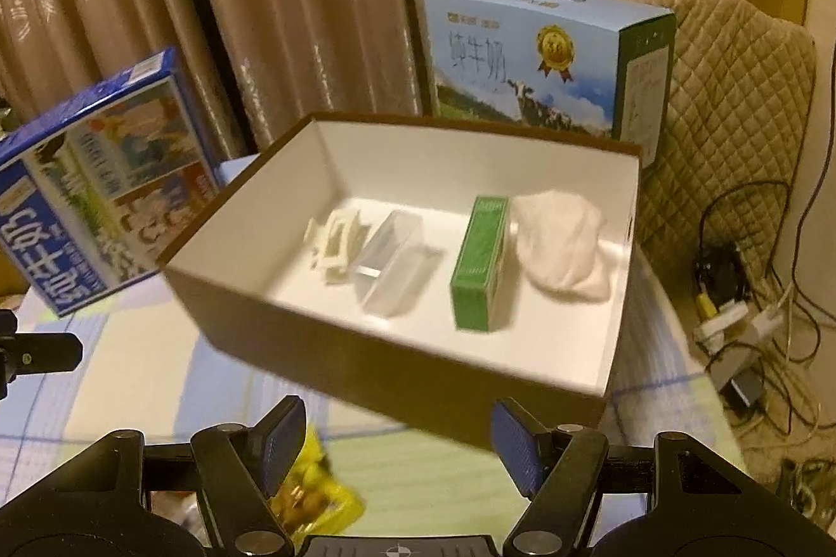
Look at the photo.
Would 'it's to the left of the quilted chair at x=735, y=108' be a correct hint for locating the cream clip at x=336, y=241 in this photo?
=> Yes
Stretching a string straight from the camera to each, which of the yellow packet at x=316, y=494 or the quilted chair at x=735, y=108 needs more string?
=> The quilted chair
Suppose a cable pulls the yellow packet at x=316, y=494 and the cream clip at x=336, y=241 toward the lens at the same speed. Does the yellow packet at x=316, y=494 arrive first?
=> Yes
